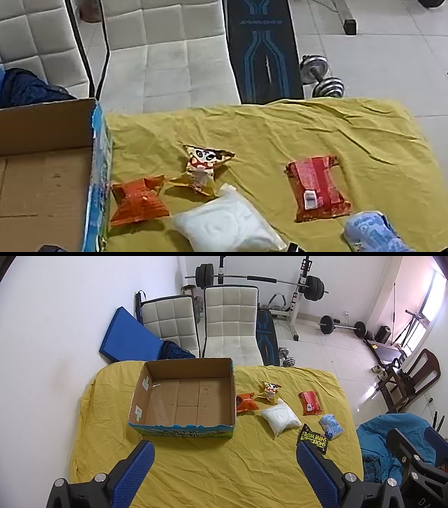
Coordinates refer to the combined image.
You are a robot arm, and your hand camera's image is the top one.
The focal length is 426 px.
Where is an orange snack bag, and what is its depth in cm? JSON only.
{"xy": [136, 202], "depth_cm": 57.2}
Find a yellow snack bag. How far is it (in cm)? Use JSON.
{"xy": [204, 166], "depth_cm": 61.7}
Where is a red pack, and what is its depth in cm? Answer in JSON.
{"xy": [316, 187], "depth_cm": 60.8}
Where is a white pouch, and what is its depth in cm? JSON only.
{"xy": [228, 229], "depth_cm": 53.8}
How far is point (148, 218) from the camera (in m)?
0.58
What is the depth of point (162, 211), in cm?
57.9
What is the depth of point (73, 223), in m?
0.58
